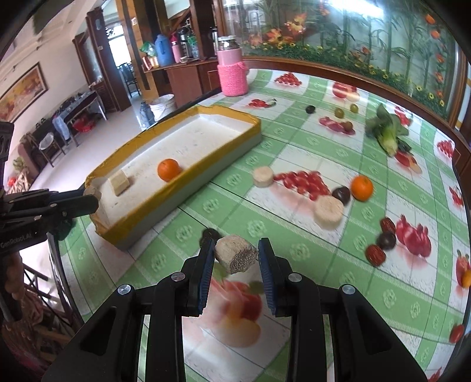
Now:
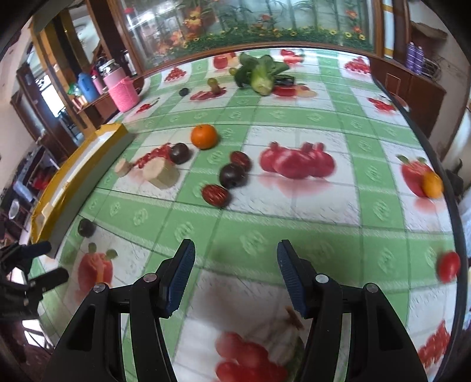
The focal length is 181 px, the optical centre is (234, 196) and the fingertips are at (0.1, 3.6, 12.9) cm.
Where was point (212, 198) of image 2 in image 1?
[377, 258]
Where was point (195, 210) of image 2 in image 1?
[355, 262]
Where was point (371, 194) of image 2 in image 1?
[441, 276]
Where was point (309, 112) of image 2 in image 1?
[420, 193]
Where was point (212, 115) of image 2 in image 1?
[353, 158]
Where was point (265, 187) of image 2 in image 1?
[399, 256]
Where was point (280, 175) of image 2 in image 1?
[406, 248]
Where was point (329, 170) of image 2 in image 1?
[428, 252]
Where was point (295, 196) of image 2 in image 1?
[412, 268]
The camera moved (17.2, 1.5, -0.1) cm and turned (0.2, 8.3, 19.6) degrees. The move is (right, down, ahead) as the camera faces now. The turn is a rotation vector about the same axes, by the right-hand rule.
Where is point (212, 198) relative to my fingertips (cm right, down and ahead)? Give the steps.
Match in image 1: (377, 258)
Lens distortion: too large to triangulate
Depth by eye: about 16.9 cm
Right of the camera = (x - centre x) * depth / focal length = (212 - 234) * 16.9 / 181 = -2.1 cm
Down from the camera = (y - centre y) * depth / focal length = (198 - 196) * 16.9 / 181 = 0.2 cm
From the fingertips = (right, down, depth) - fingertips = (-2.1, 0.2, 16.9) - (0.1, 3.6, 12.9) = (-2.2, -3.4, 4.0) cm
Between the fingers? no
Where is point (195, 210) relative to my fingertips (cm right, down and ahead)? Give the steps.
Match in image 1: (355, 262)
Lens distortion: too large to triangulate
Depth by eye: about 18.2 cm
Right of the camera = (x - centre x) * depth / focal length = (195 - 234) * 18.2 / 181 = -3.9 cm
Down from the camera = (y - centre y) * depth / focal length = (210 - 196) * 18.2 / 181 = 1.4 cm
From the fingertips = (right, down, depth) - fingertips = (-3.9, 1.4, 18.2) - (0.1, 3.6, 12.9) = (-4.0, -2.2, 5.3) cm
Between the fingers? no
